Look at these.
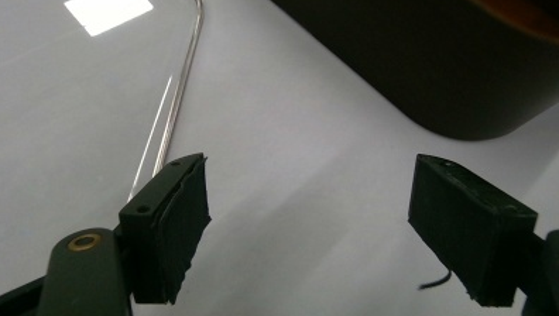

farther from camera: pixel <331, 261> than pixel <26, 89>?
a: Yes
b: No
b
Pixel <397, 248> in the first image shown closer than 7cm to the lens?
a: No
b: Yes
a
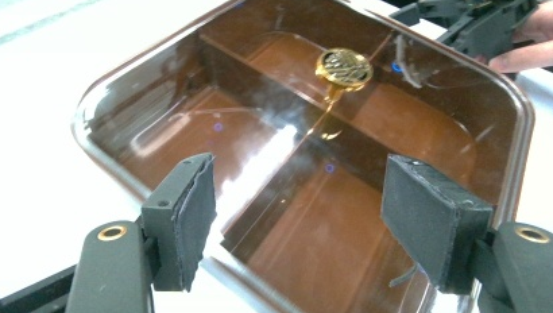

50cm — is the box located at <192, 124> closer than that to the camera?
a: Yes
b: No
a
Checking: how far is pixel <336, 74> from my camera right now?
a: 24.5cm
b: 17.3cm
b
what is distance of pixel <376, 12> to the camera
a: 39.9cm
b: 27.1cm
b
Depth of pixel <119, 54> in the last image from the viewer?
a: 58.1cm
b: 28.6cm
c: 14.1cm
b
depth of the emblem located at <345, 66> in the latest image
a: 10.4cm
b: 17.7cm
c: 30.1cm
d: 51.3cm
b
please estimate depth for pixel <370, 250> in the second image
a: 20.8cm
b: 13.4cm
a
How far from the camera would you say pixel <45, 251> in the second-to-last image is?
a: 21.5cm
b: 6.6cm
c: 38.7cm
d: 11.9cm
d
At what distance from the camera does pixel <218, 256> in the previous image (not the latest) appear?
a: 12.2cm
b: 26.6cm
a
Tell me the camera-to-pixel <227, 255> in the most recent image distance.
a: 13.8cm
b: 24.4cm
a
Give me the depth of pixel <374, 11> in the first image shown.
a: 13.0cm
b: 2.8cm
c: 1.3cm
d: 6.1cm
a
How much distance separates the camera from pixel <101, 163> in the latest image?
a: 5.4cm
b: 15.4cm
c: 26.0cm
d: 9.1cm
b
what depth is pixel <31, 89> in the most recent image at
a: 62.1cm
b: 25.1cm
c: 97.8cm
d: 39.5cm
b
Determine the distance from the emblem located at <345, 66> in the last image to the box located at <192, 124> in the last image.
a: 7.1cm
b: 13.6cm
b
